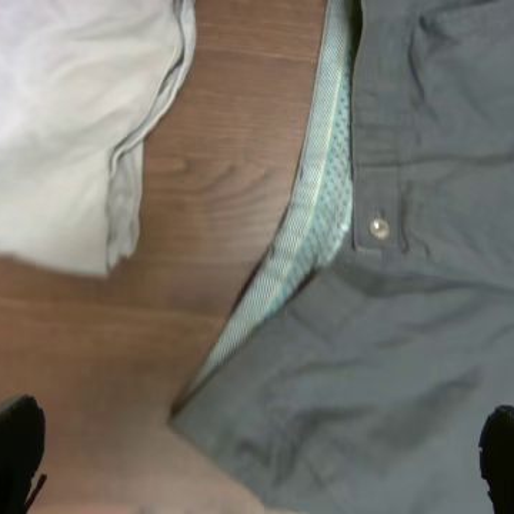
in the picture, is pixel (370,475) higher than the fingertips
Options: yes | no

no

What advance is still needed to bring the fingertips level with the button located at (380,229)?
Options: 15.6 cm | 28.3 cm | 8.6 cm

28.3 cm

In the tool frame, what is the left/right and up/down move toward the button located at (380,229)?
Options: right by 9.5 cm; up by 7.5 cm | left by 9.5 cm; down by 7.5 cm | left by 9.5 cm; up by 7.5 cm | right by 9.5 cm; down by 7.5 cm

right by 9.5 cm; down by 7.5 cm

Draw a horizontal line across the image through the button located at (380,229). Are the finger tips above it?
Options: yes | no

no

